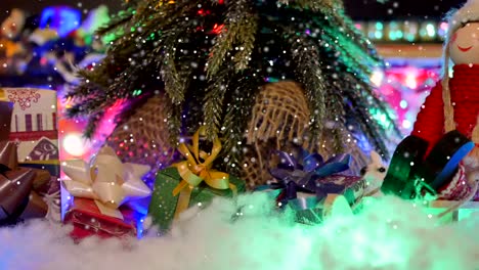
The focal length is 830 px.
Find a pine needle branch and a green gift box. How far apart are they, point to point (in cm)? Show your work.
Pine needle branch: pixel (215, 102), depth ≈ 69.1 cm
Green gift box: pixel (171, 201), depth ≈ 67.7 cm
Offset across the image ≈ 8.9 cm
Depth offset = 69.1 - 67.7 = 1.4 cm
Distance = √(offset across the image² + depth offset²) = √(8.9² + 1.4²) = 9.0 cm
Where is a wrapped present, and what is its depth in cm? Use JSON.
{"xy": [312, 183], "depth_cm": 63.1}
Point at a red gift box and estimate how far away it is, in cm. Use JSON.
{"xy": [98, 221], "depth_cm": 66.2}
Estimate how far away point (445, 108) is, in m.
0.713
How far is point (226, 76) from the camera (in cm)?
70.3
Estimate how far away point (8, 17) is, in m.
0.882
